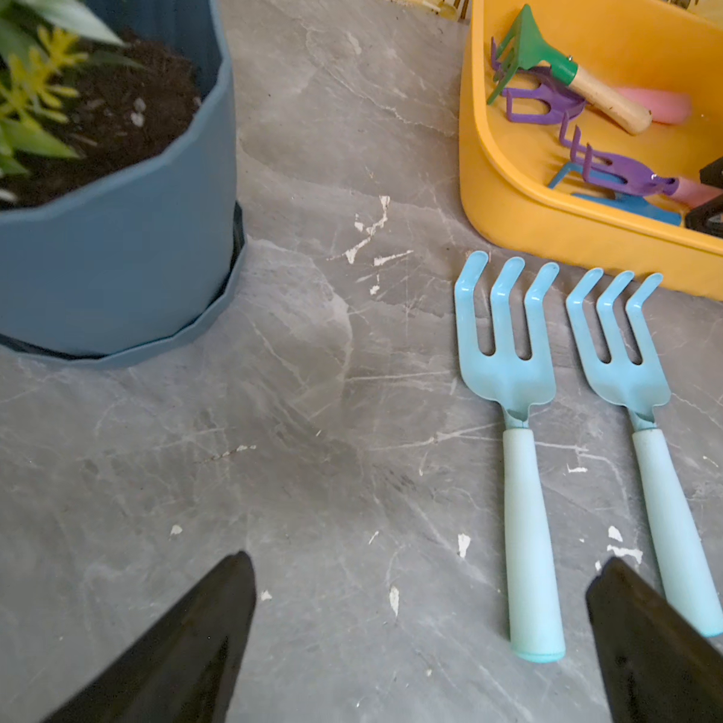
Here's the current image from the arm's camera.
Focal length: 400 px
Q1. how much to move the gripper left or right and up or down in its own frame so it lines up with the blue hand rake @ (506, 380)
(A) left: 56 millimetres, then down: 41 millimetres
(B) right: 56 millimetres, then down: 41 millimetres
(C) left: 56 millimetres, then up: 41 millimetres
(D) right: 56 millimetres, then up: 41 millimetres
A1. B

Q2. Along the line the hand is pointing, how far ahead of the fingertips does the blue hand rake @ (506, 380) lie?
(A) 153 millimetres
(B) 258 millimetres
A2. A

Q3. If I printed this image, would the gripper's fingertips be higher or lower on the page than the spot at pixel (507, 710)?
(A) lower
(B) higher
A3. B

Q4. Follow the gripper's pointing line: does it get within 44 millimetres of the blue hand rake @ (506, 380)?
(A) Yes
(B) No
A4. B

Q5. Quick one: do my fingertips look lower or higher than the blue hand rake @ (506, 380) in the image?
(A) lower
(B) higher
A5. A

